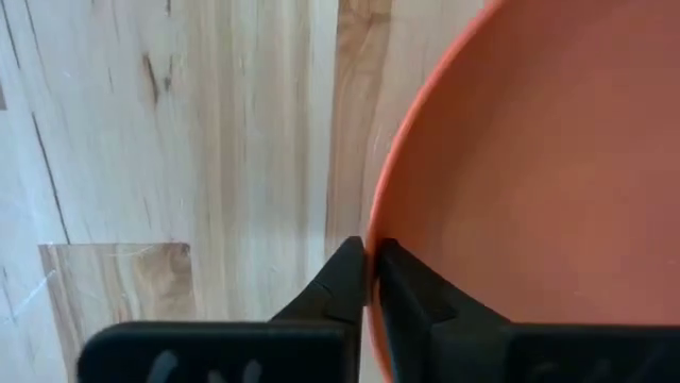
The surface at (356, 118) sits deeper in the scene than the surface at (543, 360), by 0.072 metres.
The distance from the surface at (356, 118) to the surface at (286, 167) is 0.027 metres.
The distance from the surface at (103, 33) to the surface at (543, 360) is 0.117 metres.
In camera coordinates, the surface at (220, 173) has a depth of 0.107 metres.
The depth at the surface at (16, 86) is 0.090 metres.
The range from the camera to the surface at (286, 167) is 0.109 metres.
The distance between the lens and the surface at (206, 286) is 0.118 metres.
